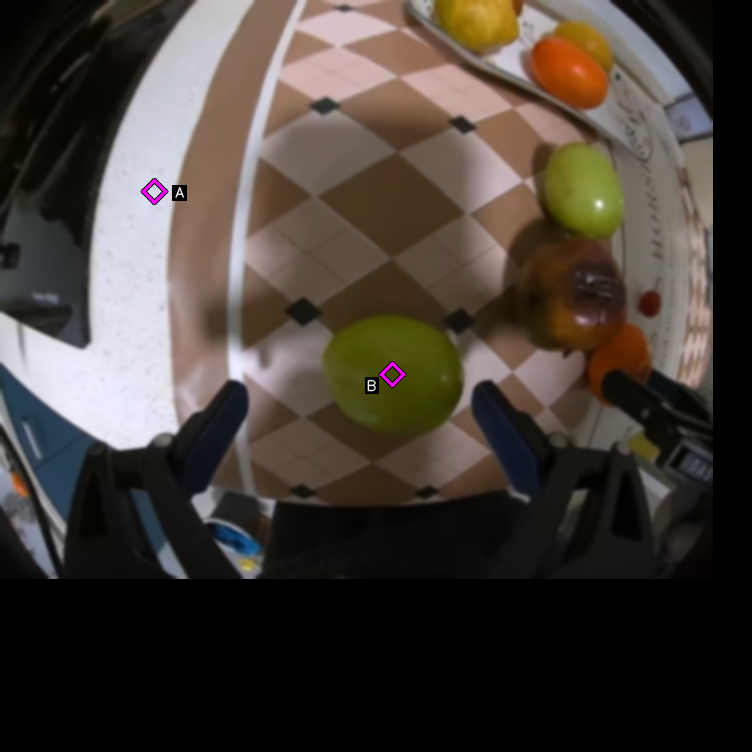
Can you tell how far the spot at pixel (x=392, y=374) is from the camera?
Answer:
about 97 mm
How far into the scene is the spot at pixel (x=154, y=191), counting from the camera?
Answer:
about 128 mm
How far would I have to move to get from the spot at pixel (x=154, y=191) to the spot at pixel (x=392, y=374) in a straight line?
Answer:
about 176 mm
